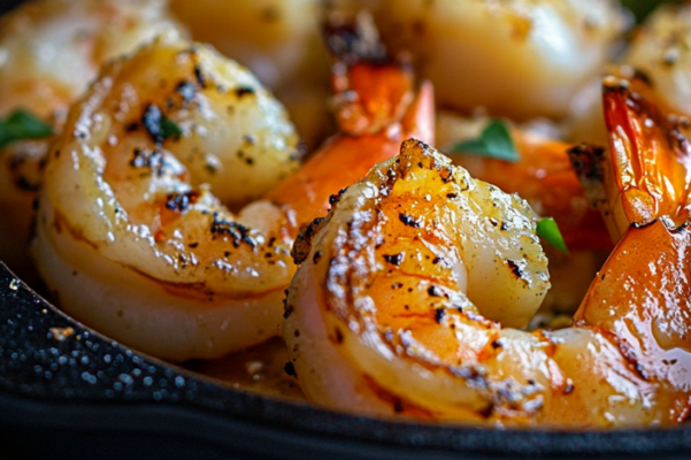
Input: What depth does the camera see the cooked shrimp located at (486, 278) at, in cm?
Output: roughly 23.2 centimetres
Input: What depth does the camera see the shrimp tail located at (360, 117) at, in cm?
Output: roughly 25.9 centimetres
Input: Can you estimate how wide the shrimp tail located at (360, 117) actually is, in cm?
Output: roughly 1.4 centimetres
